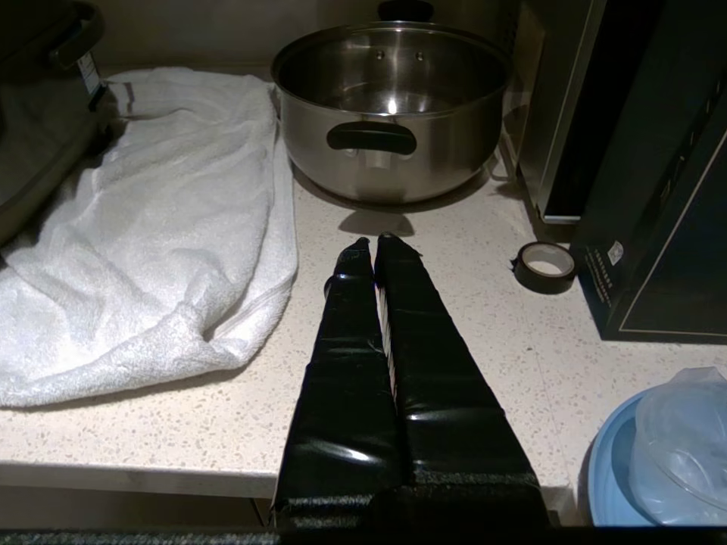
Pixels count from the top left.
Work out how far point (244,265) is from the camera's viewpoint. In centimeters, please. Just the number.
44.2

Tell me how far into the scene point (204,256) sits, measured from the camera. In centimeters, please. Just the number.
45.0

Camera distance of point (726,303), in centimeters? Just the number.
37.9

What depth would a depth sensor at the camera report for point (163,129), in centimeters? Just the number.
62.0

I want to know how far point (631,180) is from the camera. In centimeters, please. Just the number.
38.0

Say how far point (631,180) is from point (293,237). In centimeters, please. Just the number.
29.5

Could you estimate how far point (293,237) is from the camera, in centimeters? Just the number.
48.4

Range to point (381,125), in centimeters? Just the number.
41.0

